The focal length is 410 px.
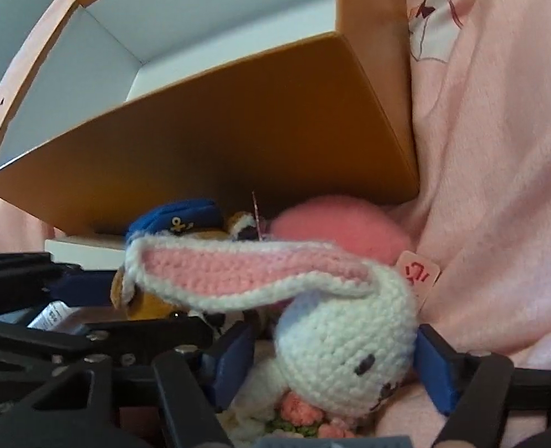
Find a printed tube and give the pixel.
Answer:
(49,316)

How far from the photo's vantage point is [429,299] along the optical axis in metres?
0.144

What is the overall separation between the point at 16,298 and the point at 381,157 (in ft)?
0.614

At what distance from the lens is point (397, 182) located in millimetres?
172

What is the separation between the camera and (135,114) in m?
0.158

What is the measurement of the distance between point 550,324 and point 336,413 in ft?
0.250

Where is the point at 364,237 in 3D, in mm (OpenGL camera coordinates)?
(36, -5, -165)

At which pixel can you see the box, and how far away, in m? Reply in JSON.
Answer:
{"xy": [231, 139], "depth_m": 0.166}

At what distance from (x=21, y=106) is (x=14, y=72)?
0.407m

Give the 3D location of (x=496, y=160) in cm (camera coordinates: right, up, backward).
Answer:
(8.3, 2.5, -14.0)

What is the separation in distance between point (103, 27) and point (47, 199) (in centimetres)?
21.7

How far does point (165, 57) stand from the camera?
15.20 inches

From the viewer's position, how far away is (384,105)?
0.143 meters

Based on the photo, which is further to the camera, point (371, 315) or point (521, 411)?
point (371, 315)

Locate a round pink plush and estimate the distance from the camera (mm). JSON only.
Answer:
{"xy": [342, 222], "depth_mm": 170}

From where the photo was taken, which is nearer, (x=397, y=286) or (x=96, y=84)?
(x=397, y=286)

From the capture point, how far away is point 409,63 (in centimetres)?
20.6

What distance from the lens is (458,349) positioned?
0.420ft

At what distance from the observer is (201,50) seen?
1.165 feet

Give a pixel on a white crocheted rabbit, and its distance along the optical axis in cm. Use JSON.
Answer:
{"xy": [342, 338], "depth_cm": 12.6}

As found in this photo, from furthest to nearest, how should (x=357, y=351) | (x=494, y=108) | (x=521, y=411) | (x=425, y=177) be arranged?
(x=425, y=177), (x=494, y=108), (x=357, y=351), (x=521, y=411)
